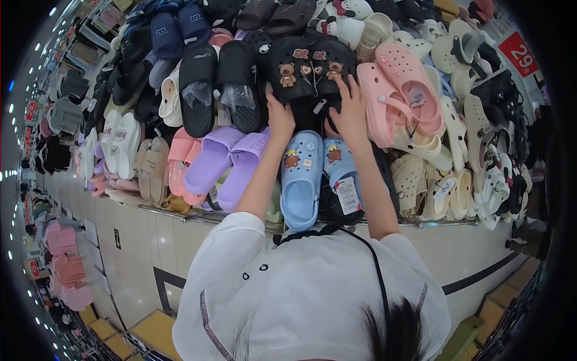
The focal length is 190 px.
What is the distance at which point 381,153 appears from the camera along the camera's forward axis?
17.57 inches

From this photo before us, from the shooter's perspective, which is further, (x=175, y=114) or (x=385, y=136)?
(x=175, y=114)

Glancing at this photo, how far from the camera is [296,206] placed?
1.502 feet

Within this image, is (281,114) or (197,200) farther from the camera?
(197,200)

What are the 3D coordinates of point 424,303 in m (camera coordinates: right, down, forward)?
(0.189, 0.157, 0.139)

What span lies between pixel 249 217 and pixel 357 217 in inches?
11.52

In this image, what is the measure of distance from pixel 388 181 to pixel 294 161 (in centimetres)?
26.6

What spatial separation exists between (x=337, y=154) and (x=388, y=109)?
0.599ft

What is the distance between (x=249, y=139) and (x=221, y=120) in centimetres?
12.2

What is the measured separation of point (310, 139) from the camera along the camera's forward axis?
42.1 centimetres

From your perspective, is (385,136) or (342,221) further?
(342,221)

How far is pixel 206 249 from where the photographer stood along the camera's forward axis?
278mm

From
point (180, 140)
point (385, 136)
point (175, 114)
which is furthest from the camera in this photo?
point (180, 140)

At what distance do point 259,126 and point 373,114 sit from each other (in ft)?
0.970

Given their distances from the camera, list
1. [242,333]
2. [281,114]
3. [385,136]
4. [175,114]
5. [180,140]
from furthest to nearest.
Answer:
1. [180,140]
2. [175,114]
3. [281,114]
4. [385,136]
5. [242,333]

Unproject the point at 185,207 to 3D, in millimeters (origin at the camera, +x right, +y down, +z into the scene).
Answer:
(-390, 108, 706)

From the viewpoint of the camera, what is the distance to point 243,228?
0.312m

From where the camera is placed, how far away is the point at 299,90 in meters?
0.360

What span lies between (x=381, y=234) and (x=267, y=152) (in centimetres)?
28.8

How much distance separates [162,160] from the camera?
563 millimetres

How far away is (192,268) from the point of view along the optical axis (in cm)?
25.5

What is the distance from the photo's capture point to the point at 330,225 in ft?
1.669

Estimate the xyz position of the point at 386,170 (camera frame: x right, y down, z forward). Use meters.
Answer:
(0.295, -0.030, 0.439)
